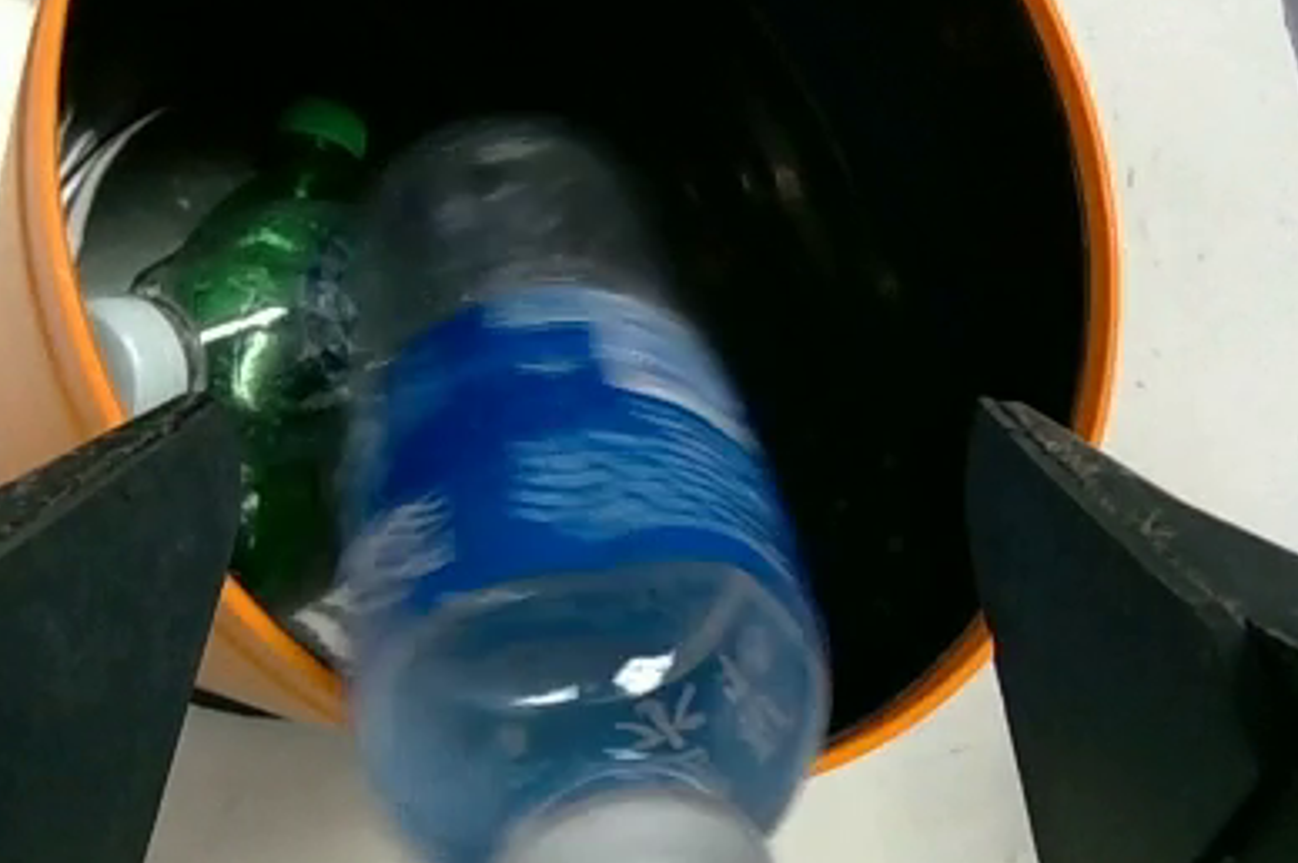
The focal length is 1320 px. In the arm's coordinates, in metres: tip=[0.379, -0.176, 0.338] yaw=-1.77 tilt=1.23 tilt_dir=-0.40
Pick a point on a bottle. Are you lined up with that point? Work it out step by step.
Bottle: pixel (583, 620)
Going straight down, the gripper lands at: (407, 492)
Offset right in the picture ≈ 0.017 m
Offset up in the picture ≈ -0.020 m
Picture right, in the arm's axes = (cos(yaw), sin(yaw)) = (cos(-1.77), sin(-1.77)) = (-0.198, -0.980)
Picture up, in the arm's axes = (-sin(yaw), cos(yaw)) = (0.980, -0.198)
Move = offset right × picture right + offset up × picture up = 0.017 × (-0.198, -0.980) + (-0.020) × (0.980, -0.198) = (-0.023, -0.013) m
New position = tip + move = (0.379, -0.176) + (-0.023, -0.013) = (0.356, -0.189) m
Distance to move = √((-0.023)² + (-0.013)²) = 0.026 m
Lined up (within 0.02 m)? 0.026 ≥ 0.02, so no
